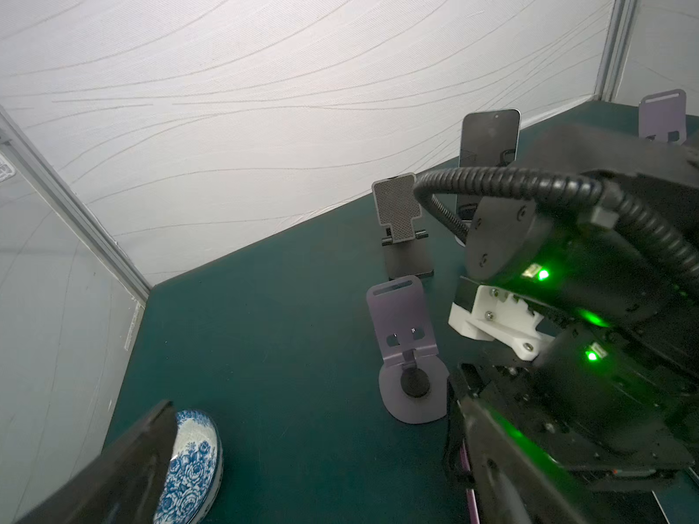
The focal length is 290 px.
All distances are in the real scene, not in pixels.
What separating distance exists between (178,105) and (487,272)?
1.915 feet

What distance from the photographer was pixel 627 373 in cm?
14.8

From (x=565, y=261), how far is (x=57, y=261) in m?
0.678

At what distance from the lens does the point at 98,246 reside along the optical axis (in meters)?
0.550

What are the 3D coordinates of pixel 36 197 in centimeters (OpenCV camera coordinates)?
(-55.0, -10.5, 45.4)

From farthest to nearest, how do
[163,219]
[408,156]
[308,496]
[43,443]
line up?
1. [408,156]
2. [163,219]
3. [43,443]
4. [308,496]

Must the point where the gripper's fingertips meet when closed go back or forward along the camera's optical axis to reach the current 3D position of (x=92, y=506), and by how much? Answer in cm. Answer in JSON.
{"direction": "back", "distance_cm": 3.9}

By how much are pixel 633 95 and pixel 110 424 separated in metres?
1.205

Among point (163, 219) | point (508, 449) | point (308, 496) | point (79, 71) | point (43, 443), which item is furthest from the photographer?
point (163, 219)

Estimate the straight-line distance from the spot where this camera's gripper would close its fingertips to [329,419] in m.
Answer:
0.289

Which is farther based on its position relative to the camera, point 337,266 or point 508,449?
point 337,266

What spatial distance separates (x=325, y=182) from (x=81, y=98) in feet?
1.530

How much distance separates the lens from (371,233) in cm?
59.0

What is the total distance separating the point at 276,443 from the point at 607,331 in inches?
13.03

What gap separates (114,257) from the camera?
0.576 m

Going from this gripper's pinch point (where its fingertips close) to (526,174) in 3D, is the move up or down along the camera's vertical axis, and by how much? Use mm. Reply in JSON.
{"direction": "up", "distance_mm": 75}

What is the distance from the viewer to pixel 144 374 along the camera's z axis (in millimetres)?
468

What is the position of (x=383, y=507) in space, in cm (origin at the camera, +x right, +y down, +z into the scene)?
(3.0, 21.4, 28.8)

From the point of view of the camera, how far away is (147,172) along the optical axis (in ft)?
1.753

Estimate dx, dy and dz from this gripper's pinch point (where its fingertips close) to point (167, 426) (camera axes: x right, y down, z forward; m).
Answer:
(-0.044, -0.001, -0.010)

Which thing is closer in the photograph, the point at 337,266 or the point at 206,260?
the point at 337,266

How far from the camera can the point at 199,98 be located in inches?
19.67

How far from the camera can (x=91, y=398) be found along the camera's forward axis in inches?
17.28

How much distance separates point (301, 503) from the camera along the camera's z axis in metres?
0.301

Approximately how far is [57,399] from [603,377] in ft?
1.983

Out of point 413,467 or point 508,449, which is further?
point 413,467

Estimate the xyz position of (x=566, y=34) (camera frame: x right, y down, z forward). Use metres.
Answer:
(0.466, -0.461, 0.671)
